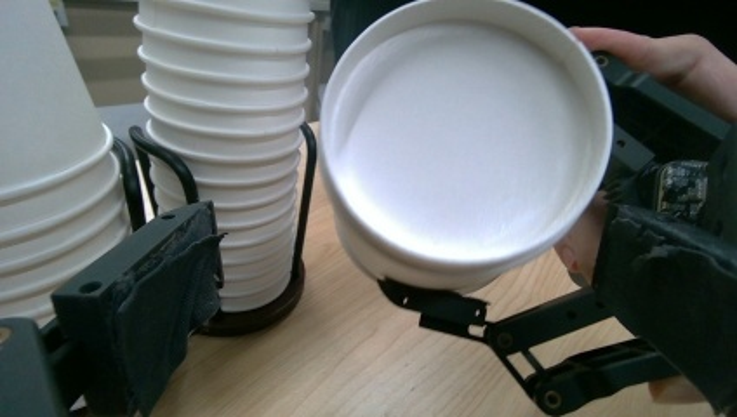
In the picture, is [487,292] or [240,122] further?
[487,292]

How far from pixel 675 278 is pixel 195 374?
244 millimetres

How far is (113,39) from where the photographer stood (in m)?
1.288

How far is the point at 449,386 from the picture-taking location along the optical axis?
24.4 cm

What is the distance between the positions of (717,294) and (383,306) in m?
0.247

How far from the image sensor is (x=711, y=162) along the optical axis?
0.392ft

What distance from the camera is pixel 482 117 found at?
9.6 cm

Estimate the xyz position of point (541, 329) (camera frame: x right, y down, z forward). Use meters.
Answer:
(0.060, 0.042, 0.130)

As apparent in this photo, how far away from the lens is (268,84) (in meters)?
0.184

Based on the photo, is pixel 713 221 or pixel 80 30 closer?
pixel 713 221

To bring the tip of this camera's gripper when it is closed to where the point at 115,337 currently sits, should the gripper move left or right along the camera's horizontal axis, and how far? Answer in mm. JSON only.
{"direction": "left", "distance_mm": 49}

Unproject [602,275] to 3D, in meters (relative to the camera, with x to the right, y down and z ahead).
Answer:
(0.053, 0.015, 0.086)

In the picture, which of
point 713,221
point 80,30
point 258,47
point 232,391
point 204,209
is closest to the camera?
point 204,209

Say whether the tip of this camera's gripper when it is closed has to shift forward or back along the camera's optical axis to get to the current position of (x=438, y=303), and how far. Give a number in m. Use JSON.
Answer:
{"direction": "forward", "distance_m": 0.021}

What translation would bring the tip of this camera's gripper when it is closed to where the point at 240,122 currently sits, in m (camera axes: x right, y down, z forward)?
(-0.073, -0.050, 0.074)

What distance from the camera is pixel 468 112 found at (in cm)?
9.6

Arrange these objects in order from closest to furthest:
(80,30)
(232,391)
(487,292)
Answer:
(232,391) → (487,292) → (80,30)

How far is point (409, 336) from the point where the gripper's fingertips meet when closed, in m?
0.184

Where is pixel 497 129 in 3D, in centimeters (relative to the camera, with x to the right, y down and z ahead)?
(3.3, -2.0, 9.5)

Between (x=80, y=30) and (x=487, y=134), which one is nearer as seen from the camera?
(x=487, y=134)

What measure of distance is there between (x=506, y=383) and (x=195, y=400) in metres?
0.196

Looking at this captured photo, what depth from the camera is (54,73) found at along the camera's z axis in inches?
5.37

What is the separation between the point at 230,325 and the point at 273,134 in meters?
0.133

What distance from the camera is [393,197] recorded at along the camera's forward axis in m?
0.094

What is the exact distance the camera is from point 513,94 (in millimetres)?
95

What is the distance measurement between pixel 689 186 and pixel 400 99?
100 mm
